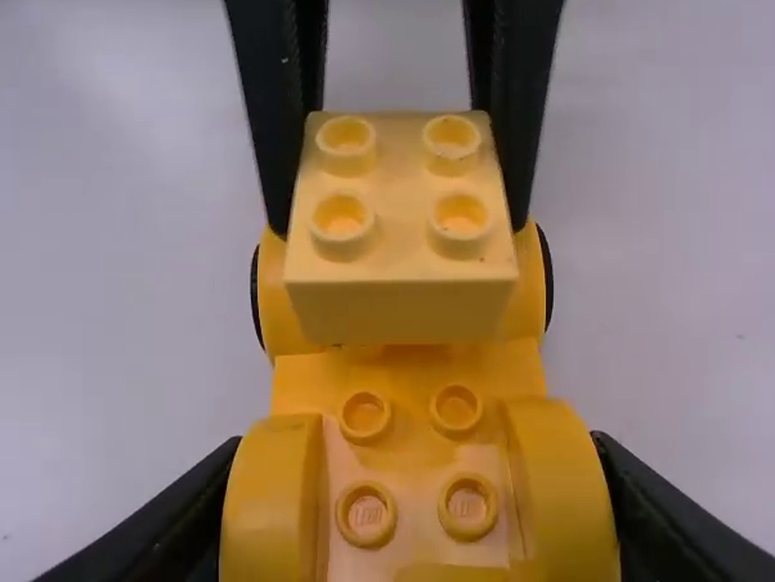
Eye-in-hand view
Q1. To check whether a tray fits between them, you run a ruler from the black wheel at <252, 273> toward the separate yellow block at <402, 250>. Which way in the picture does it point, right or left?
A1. right

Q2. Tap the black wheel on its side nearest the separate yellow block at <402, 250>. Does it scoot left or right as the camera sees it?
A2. left

